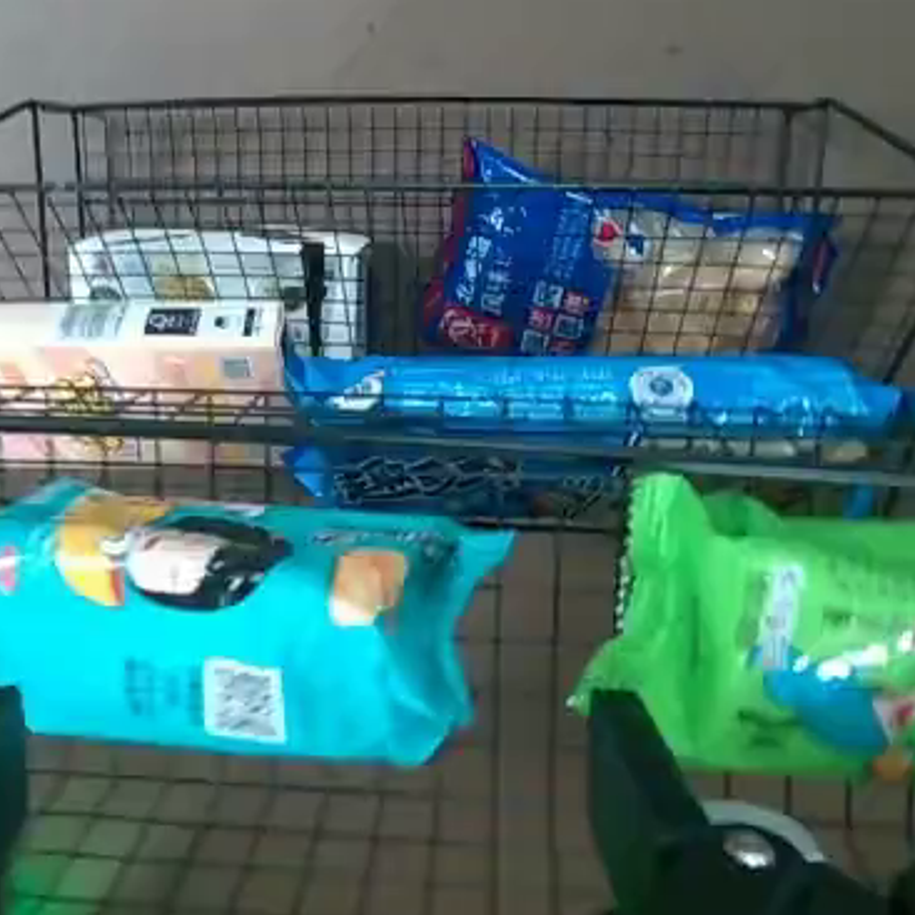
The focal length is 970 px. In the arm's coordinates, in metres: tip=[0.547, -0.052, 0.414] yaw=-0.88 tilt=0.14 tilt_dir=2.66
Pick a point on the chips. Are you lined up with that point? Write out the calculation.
Chips: pixel (190, 604)
Spot straight below the gripper: (326, 665)
Gap right in the image: about -0.026 m
Gap up in the image: about 0.007 m
Image right, in the arm's axes = (cos(yaw), sin(yaw)) = (cos(-0.88), sin(-0.88)) = (0.637, -0.771)
Image up, in the arm's axes = (-sin(yaw), cos(yaw)) = (0.771, 0.637)
Move = gap right * image right + gap up * image up = -0.026 * (0.637, -0.771) + 0.007 * (0.771, 0.637) = (-0.011, 0.025) m
Goal = tip + move = (0.547, -0.052) + (-0.011, 0.025) = (0.536, -0.027) m
Length of the move = sqrt((-0.011)^2 + 0.025^2) = 0.027 m
Lined up (within 0.02 m)? 0.027 >= 0.02, so no
